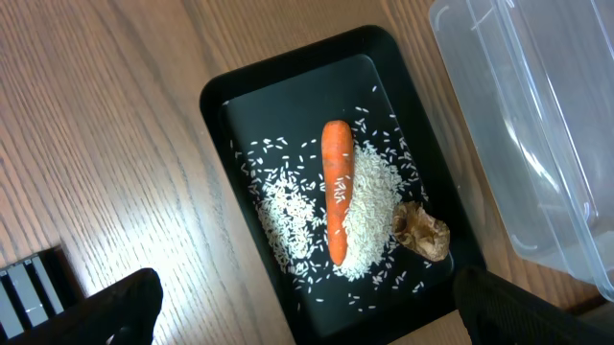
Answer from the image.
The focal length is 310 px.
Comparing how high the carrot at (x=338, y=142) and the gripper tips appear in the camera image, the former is higher.
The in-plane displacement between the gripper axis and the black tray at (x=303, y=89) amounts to 0.2in to the left and 0.4in up.
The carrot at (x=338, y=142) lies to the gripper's right.
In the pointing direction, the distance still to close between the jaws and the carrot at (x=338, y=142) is 7.8in.
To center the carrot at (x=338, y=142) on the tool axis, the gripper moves 1.0in to the right and 1.1in down.
